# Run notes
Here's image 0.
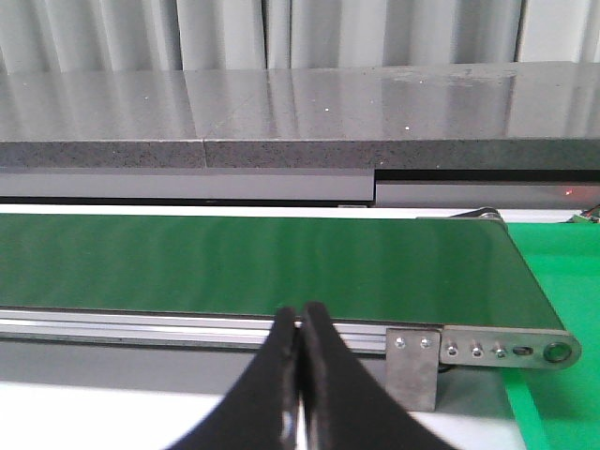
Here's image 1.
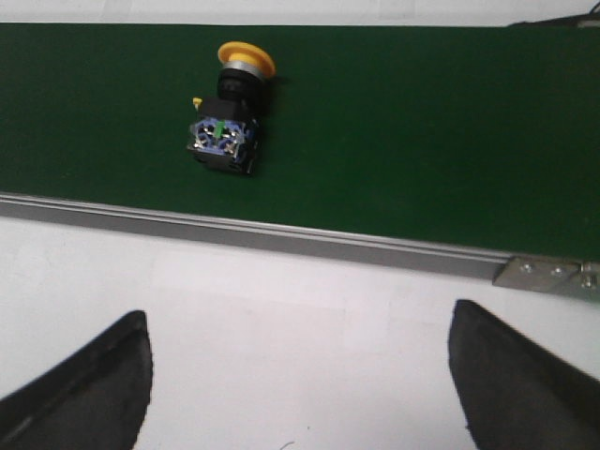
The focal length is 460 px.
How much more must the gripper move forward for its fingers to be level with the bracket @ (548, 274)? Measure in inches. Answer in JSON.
{"result_in": 5.1}
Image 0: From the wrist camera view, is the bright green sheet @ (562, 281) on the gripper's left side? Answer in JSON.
{"result": false}
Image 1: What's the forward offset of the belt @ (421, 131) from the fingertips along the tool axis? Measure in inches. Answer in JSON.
{"result_in": 7.1}
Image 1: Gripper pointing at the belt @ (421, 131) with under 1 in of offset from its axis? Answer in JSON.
{"result": false}
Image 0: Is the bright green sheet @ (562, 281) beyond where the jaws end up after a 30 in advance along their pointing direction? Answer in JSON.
{"result": false}
